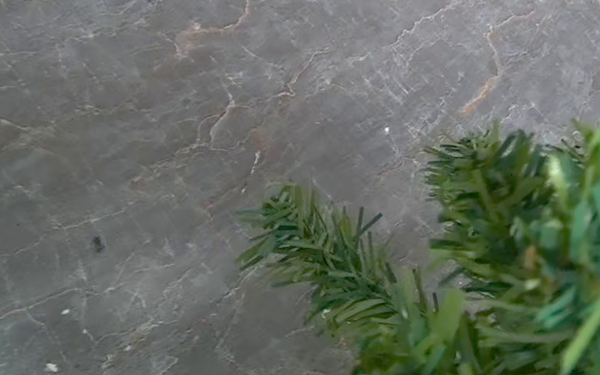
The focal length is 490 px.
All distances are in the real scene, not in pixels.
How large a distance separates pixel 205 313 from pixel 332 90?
189mm

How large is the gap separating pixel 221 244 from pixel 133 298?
0.191 ft

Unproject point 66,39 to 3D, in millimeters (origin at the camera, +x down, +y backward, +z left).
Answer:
(-90, -334, 152)

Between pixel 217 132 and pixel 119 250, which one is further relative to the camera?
pixel 217 132

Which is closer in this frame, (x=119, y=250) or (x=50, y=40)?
(x=119, y=250)

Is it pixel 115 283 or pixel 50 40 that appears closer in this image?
pixel 115 283

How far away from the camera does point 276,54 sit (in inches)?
15.07

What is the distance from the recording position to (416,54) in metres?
0.432

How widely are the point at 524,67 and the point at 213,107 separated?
0.312 metres

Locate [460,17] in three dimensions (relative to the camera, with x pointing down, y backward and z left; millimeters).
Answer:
(-153, -474, -157)

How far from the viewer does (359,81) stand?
0.398 m

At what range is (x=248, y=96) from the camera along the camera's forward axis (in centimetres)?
35.8

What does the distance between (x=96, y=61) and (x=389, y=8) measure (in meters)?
0.255

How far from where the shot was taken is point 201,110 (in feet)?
1.120

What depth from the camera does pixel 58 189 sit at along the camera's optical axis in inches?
11.42

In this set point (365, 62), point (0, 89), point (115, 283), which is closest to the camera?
point (115, 283)

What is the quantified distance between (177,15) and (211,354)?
229mm

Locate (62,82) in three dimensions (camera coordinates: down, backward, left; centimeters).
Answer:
(-6.1, -32.0, 14.8)

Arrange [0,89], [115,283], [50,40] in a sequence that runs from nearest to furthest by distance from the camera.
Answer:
[115,283] → [0,89] → [50,40]

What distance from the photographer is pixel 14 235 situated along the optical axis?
0.273m

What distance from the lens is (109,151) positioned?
0.309m

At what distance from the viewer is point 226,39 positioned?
1.228ft

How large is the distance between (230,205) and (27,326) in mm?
126
